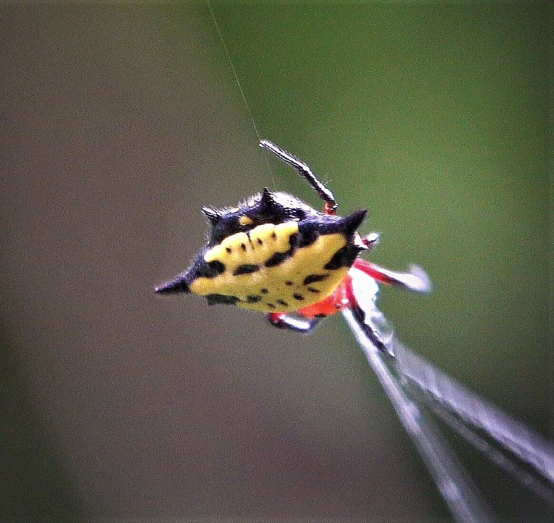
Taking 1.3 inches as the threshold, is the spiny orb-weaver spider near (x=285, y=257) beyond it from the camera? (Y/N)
Y.
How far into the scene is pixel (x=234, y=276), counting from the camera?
2 inches.
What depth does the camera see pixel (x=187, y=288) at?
2 inches.
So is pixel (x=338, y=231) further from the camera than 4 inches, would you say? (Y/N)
N.
